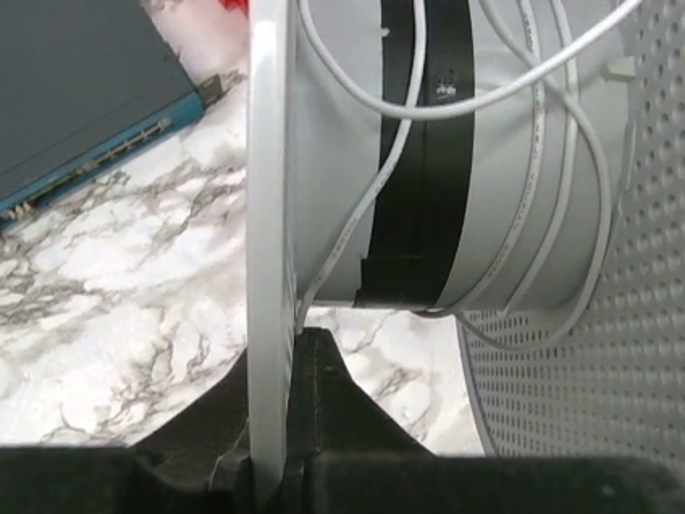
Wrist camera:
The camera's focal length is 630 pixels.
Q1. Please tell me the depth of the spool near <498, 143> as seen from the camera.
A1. 4.6 inches

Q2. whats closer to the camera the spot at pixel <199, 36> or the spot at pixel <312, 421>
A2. the spot at pixel <312, 421>

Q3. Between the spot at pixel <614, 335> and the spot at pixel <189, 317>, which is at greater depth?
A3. the spot at pixel <189, 317>

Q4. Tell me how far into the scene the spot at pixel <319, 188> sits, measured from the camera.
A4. 4.6 inches

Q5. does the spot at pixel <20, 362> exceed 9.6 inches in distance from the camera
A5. yes

